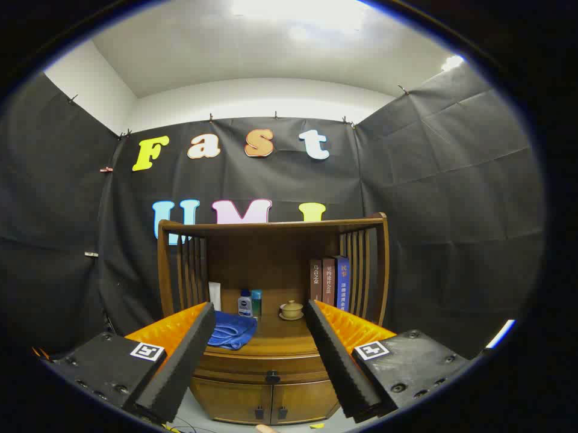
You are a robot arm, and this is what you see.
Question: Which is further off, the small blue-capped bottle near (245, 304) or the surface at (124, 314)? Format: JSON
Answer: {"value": "surface at (124, 314)"}

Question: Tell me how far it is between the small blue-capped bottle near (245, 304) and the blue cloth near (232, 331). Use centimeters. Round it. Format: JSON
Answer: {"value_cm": 22}

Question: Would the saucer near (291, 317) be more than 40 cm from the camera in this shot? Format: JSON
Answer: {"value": true}

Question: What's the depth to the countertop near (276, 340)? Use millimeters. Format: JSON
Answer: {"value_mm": 464}

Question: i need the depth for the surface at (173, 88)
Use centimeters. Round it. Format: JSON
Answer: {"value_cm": 153}

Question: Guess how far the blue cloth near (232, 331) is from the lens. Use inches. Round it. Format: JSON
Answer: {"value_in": 17}

